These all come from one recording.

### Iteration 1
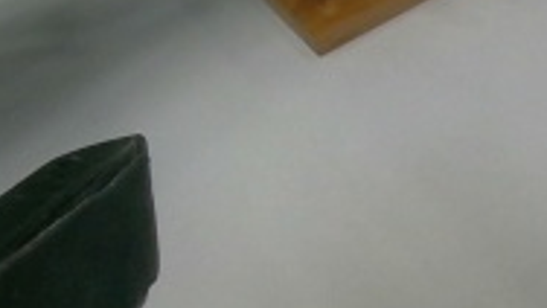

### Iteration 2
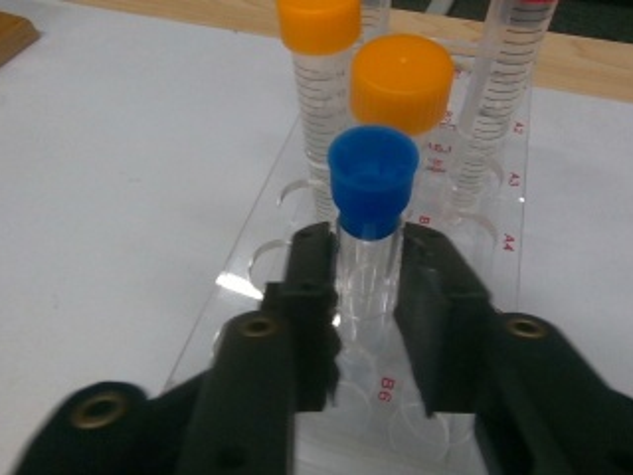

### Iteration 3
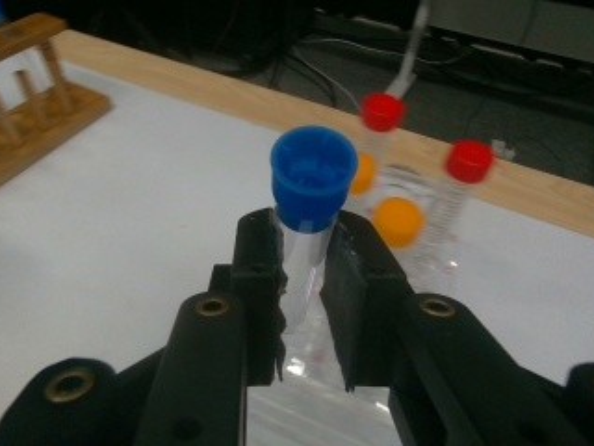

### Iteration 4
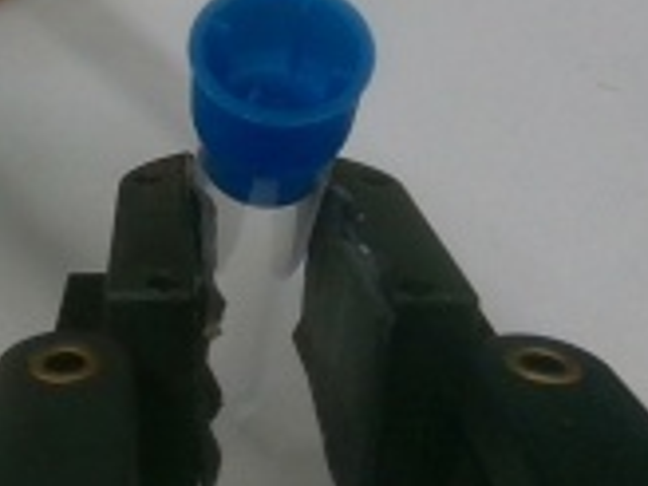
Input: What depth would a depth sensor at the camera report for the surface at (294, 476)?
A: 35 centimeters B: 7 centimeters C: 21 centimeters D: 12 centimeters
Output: C: 21 centimeters
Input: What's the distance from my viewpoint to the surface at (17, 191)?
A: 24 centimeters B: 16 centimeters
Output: A: 24 centimeters
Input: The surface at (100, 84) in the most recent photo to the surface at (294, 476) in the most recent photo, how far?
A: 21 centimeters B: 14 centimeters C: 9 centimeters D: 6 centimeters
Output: B: 14 centimeters
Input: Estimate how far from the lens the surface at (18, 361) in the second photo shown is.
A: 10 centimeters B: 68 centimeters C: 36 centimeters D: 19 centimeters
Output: D: 19 centimeters
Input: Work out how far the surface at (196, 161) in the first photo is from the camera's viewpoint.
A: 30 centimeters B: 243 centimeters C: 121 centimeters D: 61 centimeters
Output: A: 30 centimeters
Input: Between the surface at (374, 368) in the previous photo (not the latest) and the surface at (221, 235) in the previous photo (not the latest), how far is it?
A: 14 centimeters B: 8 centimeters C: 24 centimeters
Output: C: 24 centimeters
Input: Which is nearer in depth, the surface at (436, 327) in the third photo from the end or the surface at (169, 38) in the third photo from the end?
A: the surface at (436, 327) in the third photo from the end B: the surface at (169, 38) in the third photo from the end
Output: A: the surface at (436, 327) in the third photo from the end
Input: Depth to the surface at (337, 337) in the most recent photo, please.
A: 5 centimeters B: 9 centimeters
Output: B: 9 centimeters
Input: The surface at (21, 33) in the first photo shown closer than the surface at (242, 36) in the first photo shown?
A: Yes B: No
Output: B: No
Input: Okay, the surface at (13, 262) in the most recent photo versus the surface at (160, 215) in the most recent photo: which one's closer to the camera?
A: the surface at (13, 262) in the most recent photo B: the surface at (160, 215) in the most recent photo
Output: B: the surface at (160, 215) in the most recent photo
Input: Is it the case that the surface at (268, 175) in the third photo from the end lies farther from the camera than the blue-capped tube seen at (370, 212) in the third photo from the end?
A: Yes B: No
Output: A: Yes
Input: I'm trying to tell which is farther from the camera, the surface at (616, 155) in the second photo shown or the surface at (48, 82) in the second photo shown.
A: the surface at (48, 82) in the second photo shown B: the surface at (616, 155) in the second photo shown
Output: A: the surface at (48, 82) in the second photo shown
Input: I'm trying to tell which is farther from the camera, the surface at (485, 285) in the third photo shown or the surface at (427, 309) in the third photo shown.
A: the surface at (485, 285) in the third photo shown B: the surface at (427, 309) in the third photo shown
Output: A: the surface at (485, 285) in the third photo shown
